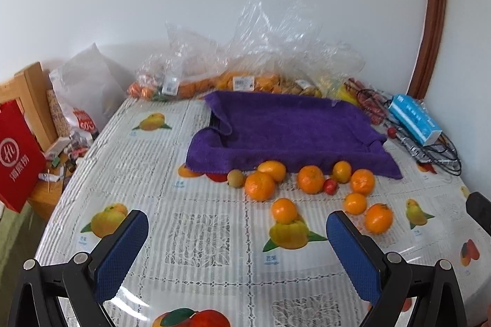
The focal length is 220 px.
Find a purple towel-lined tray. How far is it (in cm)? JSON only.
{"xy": [252, 128], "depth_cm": 42.0}
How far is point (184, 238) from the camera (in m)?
0.242
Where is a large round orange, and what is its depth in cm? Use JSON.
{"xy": [259, 185], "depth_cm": 28.2}
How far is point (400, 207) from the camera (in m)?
0.282
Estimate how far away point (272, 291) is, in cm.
19.6
